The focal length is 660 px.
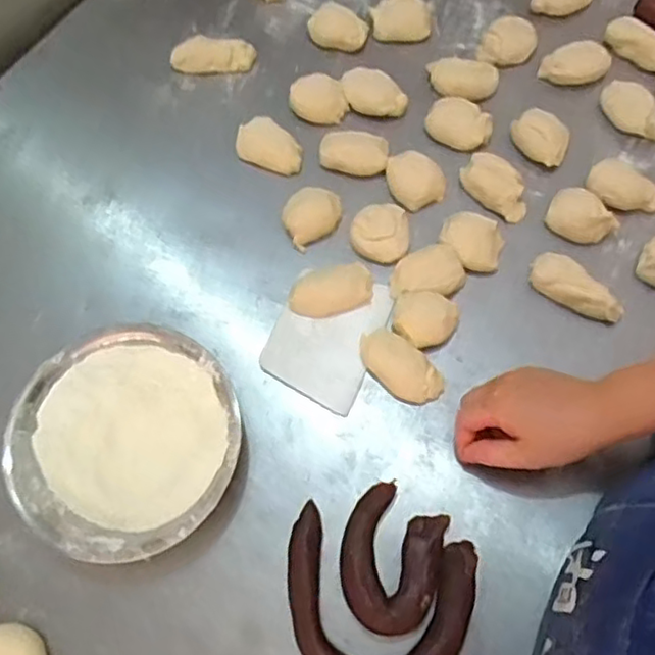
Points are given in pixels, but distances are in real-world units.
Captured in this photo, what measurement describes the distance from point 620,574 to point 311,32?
627 mm

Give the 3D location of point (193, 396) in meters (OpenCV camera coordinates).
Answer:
(-0.115, 0.059, 0.571)

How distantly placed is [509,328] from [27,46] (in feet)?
2.184

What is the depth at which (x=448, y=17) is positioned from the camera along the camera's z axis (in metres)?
0.764

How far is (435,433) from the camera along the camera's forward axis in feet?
1.931

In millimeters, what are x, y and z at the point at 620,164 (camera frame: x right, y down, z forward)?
(287, -159, 649)

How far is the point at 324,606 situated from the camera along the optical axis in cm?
53.9

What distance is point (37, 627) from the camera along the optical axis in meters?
0.544

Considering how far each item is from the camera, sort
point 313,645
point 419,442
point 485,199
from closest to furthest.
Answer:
point 313,645 → point 419,442 → point 485,199

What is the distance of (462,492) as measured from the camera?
0.566 metres

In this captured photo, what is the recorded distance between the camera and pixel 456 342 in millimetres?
619

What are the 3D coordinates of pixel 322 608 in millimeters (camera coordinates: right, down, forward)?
(-4, 228, 539)

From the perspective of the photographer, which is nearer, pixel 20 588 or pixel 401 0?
pixel 20 588

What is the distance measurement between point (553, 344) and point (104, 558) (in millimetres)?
431

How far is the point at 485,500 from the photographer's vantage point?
22.16 inches

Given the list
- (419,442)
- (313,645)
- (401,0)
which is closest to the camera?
(313,645)

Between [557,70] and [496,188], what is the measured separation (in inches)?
6.46

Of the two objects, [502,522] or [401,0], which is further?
[401,0]

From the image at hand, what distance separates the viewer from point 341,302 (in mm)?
625

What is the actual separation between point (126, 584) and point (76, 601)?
0.042 m

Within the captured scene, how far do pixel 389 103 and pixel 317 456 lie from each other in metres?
0.375

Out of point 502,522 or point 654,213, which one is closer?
point 502,522

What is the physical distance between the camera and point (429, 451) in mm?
583
